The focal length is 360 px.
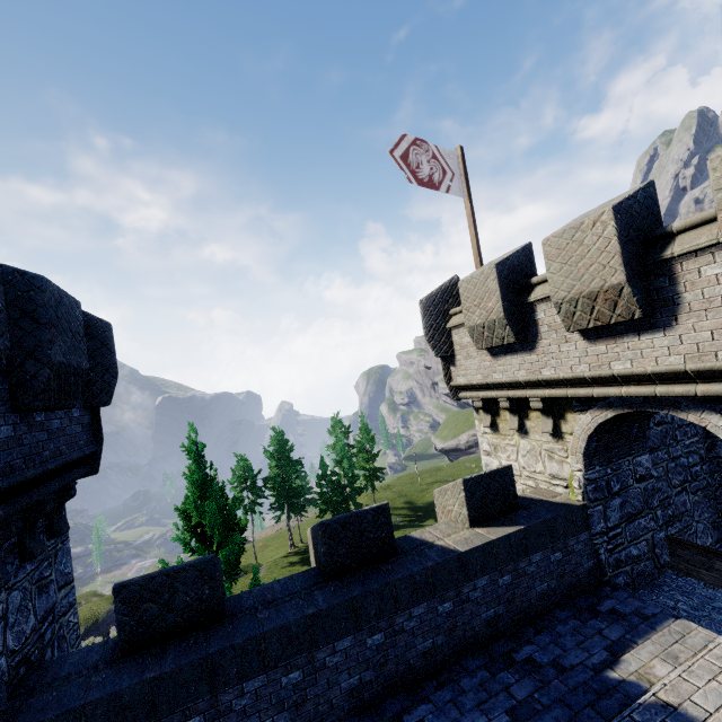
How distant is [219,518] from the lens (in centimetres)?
1095

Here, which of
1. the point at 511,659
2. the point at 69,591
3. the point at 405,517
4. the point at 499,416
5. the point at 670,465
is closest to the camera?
the point at 511,659

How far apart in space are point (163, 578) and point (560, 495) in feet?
26.0

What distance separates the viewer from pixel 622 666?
557 centimetres

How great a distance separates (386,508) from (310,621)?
2.10m

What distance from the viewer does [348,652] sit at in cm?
550

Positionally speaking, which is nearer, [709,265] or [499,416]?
[709,265]

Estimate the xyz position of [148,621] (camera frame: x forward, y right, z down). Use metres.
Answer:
(5.14, -3.03, 3.70)

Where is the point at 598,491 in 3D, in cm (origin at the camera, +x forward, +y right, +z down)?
(771, 507, 278)

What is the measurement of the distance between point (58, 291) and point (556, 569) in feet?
32.5

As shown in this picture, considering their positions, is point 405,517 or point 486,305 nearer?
point 486,305

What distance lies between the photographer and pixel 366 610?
5656mm

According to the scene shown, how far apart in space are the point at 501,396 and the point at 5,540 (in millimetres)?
9282

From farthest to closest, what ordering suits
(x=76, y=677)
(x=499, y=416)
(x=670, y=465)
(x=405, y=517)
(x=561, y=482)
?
1. (x=405, y=517)
2. (x=670, y=465)
3. (x=499, y=416)
4. (x=561, y=482)
5. (x=76, y=677)

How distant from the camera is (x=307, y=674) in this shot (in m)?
5.25

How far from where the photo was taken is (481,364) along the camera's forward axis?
31.2 feet

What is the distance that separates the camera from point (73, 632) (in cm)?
659

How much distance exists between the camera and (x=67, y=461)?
5.91 meters

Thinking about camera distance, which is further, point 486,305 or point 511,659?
point 486,305

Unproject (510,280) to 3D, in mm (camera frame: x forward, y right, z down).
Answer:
(8047, 3332, -1798)

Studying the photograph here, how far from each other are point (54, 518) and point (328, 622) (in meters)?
5.02

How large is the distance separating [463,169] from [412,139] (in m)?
1.94

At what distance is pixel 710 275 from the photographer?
16.4ft
